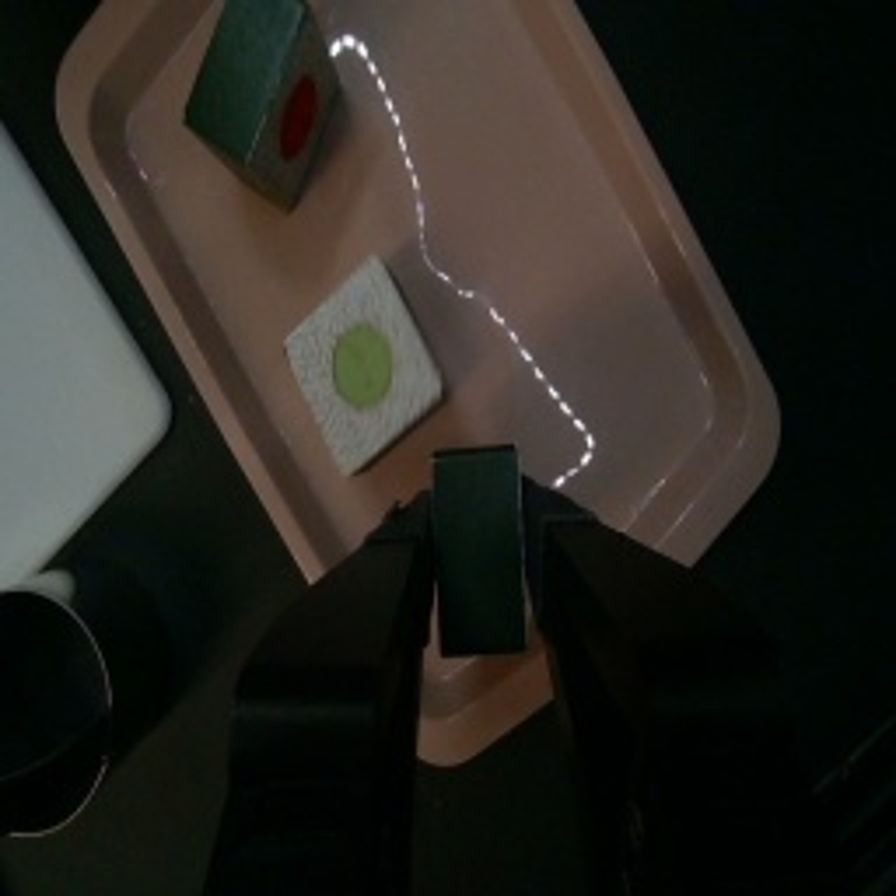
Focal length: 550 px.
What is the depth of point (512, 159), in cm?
17.7
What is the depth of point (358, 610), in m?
0.09
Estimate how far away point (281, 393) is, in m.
0.18
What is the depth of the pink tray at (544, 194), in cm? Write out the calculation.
Real span: about 15.2 cm
Edges: (199, 384), (650, 151)
Span in the image = sqrt((650 - 199)^2 + (384 - 151)^2) = 508 px
Depth = focal length * real span / span in the image = 550 * 15.2 / 508 = 16.5 cm
